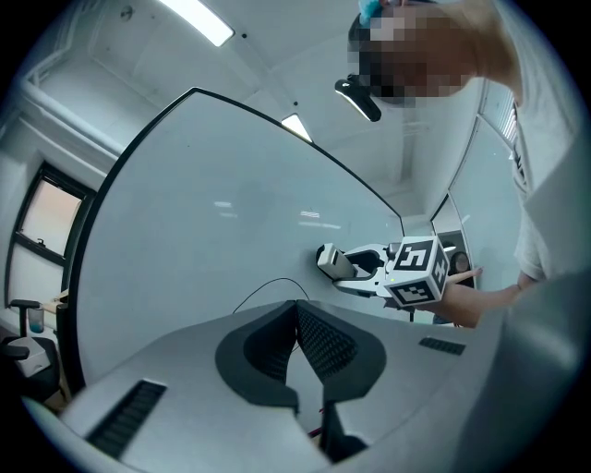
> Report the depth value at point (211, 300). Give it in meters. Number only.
0.178
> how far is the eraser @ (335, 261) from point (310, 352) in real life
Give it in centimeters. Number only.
19.0
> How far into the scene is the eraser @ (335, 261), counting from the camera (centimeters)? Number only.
25.7
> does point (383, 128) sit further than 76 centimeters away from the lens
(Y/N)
Y
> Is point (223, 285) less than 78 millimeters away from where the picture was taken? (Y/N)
N
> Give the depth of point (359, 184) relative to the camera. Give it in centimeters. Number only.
54.8
